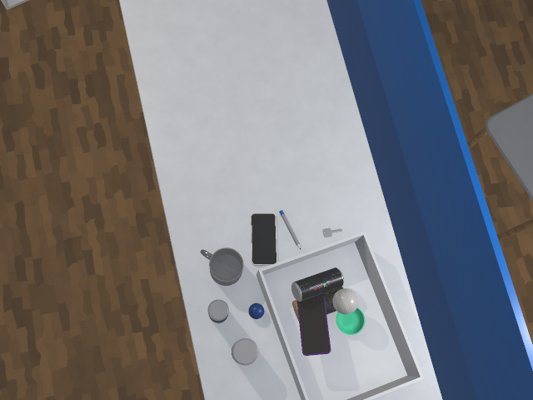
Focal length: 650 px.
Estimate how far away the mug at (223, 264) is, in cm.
179.7
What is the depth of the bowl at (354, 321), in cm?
180.6
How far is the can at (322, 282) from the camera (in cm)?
172.9
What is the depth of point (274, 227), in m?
1.808
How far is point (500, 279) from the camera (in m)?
1.639
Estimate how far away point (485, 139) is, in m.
2.825
